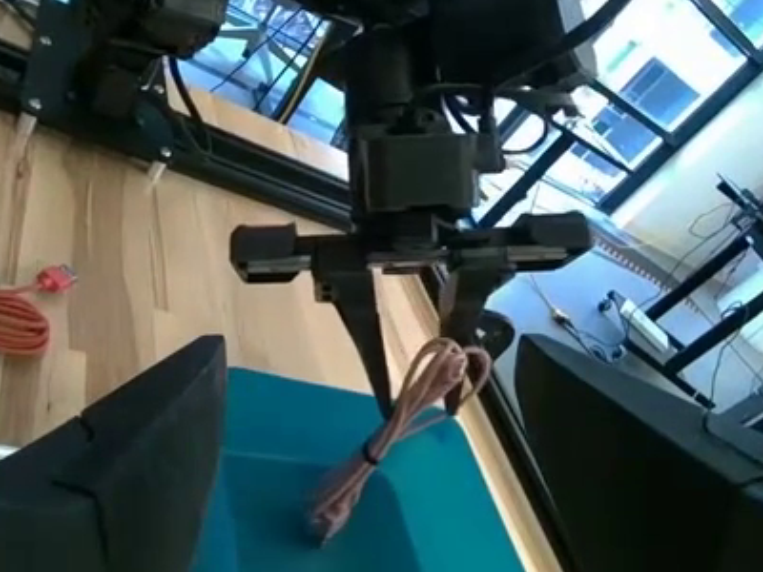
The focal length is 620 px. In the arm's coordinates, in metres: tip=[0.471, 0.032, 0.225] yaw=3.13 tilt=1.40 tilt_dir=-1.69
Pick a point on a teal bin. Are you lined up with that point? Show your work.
Teal bin: at (275, 433)
Spot straight below the gripper: below the picture
Error right in the picture ~ 0.074 m
Error up in the picture ~ 0.170 m
Picture right, in the arm's axes = (cos(yaw), sin(yaw)) = (cos(3.13), sin(3.13)) = (-1.000, 0.012)
Picture up, in the arm's axes = (-sin(yaw), cos(yaw)) = (-0.012, -1.000)
Move = error right * picture right + error up * picture up = 0.074 * (-1.000, 0.012) + 0.170 * (-0.012, -1.000) = (-0.076, -0.169) m
New position = tip + move = (0.471, 0.032) + (-0.076, -0.169) = (0.395, -0.137) m
Length of the move = sqrt((-0.076)**2 + (-0.169)**2) = 0.185 m
Lined up (within 0.02 m)? 0.185 >= 0.02, so no
